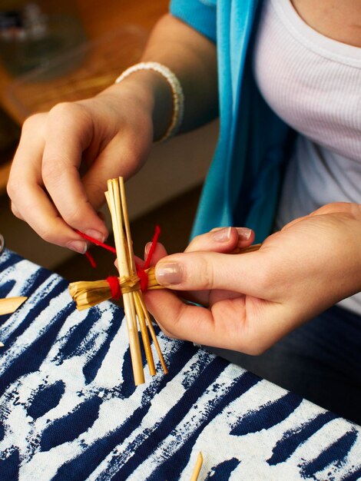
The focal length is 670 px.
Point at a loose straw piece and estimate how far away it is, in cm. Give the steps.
Location: (126, 285)
Edge pixels: (107, 182), (140, 383)
Size in pixels = √((140 − 107)² + (383 − 182)²) = 204 px
Physical size ≈ 10.0 cm
Depth = focal length × physical size ÷ size in pixels = 670 × 10.0 ÷ 204 = 32.8 cm
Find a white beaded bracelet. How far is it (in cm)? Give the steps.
Location: (174, 93)
Edge pixels: (144, 61), (181, 122)
Size in pixels = √((181 − 144)² + (122 − 61)²) = 71 px
Physical size ≈ 4.6 cm
Depth = focal length × physical size ÷ size in pixels = 670 × 4.6 ÷ 71 = 43.4 cm
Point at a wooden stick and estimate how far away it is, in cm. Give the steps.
Location: (125, 271)
Edge pixels: (111, 179), (140, 383)
Size in pixels = √((140 − 111)² + (383 − 179)²) = 206 px
Physical size ≈ 10.3 cm
Depth = focal length × physical size ÷ size in pixels = 670 × 10.3 ÷ 206 = 33.5 cm
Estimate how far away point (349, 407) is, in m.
0.420
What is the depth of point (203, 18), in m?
0.461
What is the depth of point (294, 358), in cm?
44.3
